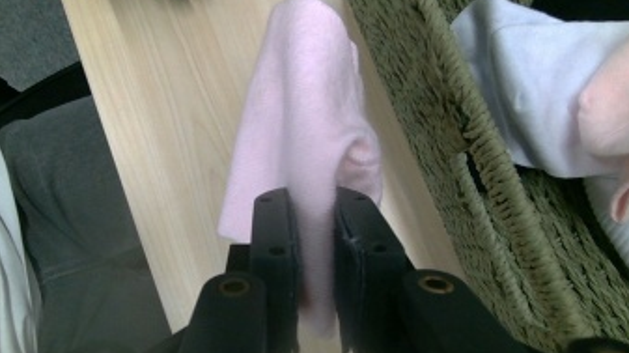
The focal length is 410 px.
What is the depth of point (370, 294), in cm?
7.8
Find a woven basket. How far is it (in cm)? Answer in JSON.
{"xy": [553, 282], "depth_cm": 13.6}
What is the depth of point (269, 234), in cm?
8.7
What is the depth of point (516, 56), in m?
0.204
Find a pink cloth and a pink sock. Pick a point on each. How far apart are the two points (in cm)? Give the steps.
Pink cloth: pixel (305, 150), depth ≈ 11.2 cm
Pink sock: pixel (624, 98), depth ≈ 20.0 cm
Difference in the image plane ≈ 17.0 cm
Depth difference = 20.0 − 11.2 = 8.8 cm
Total distance = √(difference in the image plane² + depth difference²) = √(17.0² + 8.8²) = 19.1 cm
